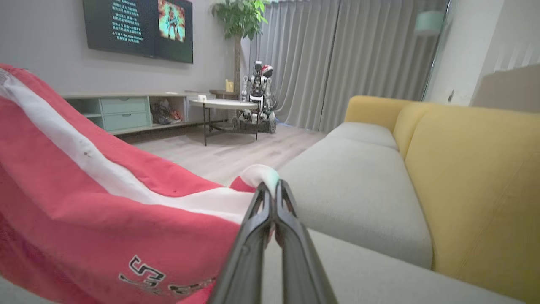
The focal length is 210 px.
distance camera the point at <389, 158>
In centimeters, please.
It's 112.9 centimeters away.
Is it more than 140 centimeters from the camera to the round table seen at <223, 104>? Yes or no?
yes
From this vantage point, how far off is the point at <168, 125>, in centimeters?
Roughly 241.6 centimeters.
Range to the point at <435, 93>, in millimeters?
The camera is 2342 millimeters from the point at <435, 93>.
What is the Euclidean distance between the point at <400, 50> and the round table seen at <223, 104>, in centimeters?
Looks like 274.0 centimeters.
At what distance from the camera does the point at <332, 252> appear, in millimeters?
About 406 millimeters.
